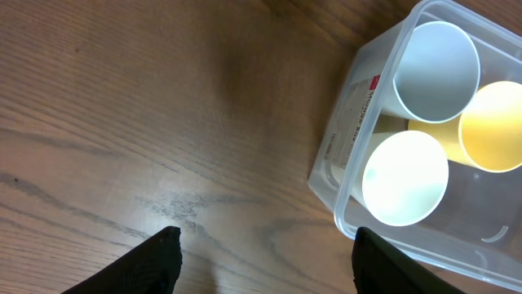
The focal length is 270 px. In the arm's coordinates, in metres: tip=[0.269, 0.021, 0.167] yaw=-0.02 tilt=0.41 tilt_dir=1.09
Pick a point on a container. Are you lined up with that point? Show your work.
Container: at (352, 106)
Where the gripper would land: (227, 165)
Gap right in the image ≈ 0.114 m
Gap up in the image ≈ 0.059 m
Image right, in the arm's axes = (cos(yaw), sin(yaw)) = (cos(-0.02), sin(-0.02)) = (1.000, -0.020)
Image up, in the arm's axes = (-sin(yaw), cos(yaw)) = (0.020, 1.000)
Move = gap right × image right + gap up × image up = 0.114 × (1.000, -0.020) + 0.059 × (0.020, 1.000) = (0.115, 0.057) m
Goal = tip + move = (0.269, 0.021) + (0.115, 0.057) = (0.384, 0.078) m
Length of the move = √(0.115² + 0.057²) = 0.128 m
Lined up (within 0.02 m)? 0.128 ≥ 0.02, so no
